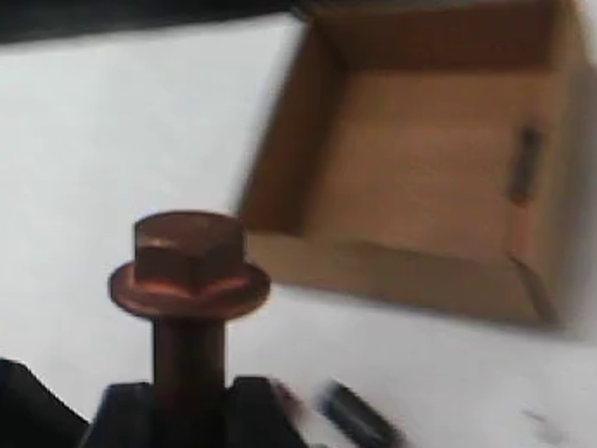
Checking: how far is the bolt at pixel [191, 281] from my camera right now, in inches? 3.8
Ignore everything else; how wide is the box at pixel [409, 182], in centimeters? 15.3
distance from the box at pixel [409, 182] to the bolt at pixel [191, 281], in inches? 15.1
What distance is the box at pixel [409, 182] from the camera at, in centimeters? 45.9
